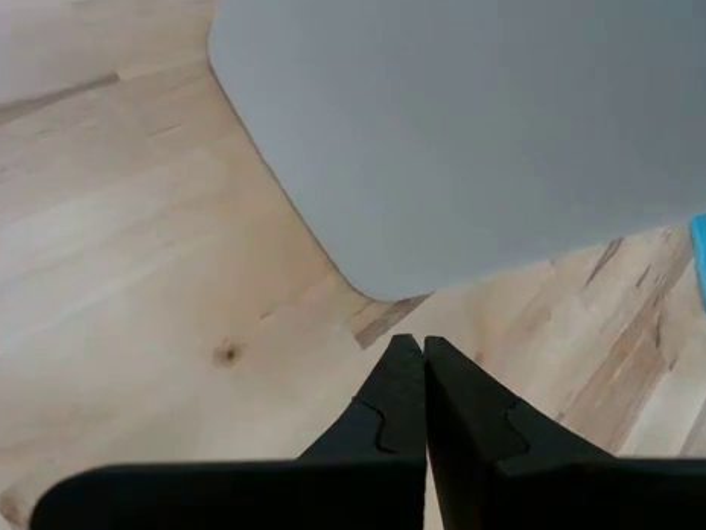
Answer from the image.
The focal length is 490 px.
In camera coordinates, the spot at (32, 460) has a depth of 18.5 cm.
In this image, the depth of the spot at (568, 185) is roughly 14.7 cm.
The spot at (99, 428) appears at a camera distance of 19.8 cm.
